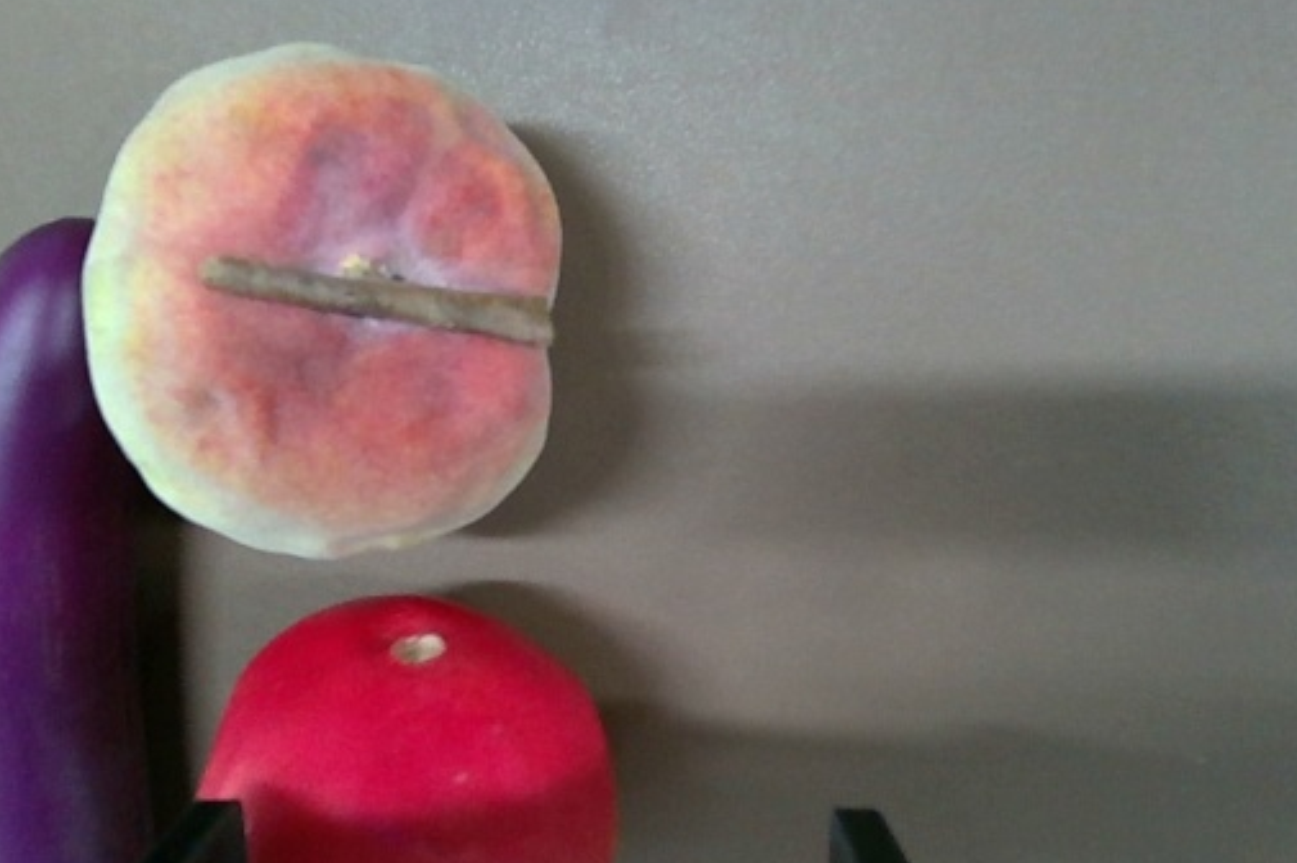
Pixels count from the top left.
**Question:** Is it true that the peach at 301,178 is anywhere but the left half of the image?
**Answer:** no

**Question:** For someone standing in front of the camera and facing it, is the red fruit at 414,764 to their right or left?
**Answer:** right

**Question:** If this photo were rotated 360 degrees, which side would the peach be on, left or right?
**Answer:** left

